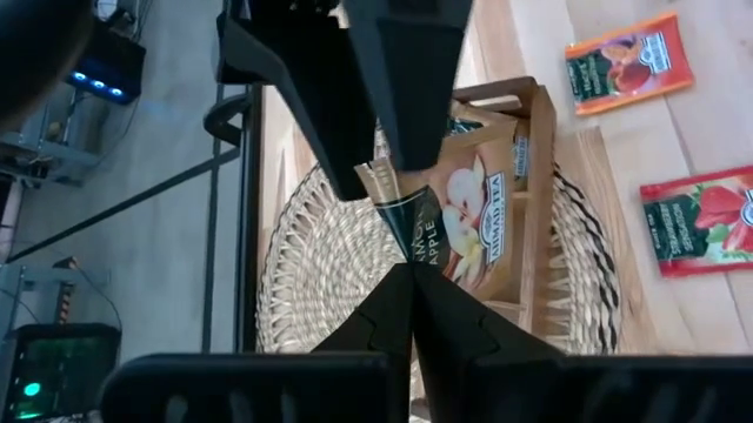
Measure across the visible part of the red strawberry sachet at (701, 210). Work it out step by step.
Real size ≈ 6.3 cm
Opposite edges: (696, 176), (711, 271)
Size in pixels = sqrt((711 - 696)^2 + (271 - 176)^2) = 96 px
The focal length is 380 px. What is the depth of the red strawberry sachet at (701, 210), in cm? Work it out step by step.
Depth = focal length * real size / size in pixels = 380 * 6.3 / 96 = 24.9 cm
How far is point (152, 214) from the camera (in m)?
2.419
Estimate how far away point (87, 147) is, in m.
3.078
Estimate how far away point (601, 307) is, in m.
0.266
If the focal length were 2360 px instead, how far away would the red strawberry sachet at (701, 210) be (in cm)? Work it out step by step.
Depth = focal length * real size / size in pixels = 2360 * 6.3 / 96 = 154.9 cm
